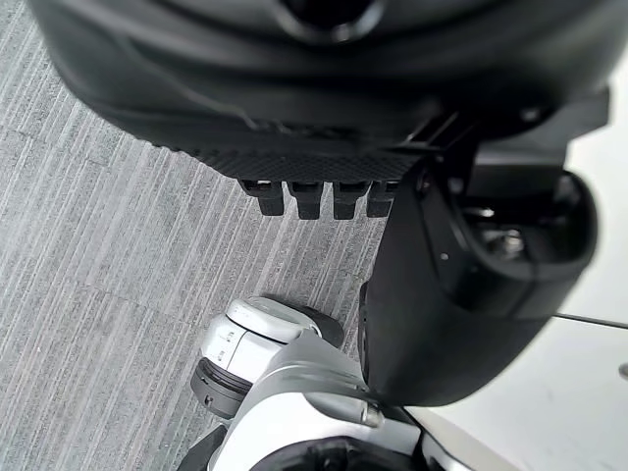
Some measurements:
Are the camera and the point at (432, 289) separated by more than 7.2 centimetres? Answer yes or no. No.
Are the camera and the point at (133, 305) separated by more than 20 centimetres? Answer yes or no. Yes.
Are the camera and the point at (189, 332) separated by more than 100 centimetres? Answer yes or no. No.
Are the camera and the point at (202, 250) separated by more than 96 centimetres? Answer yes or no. No.
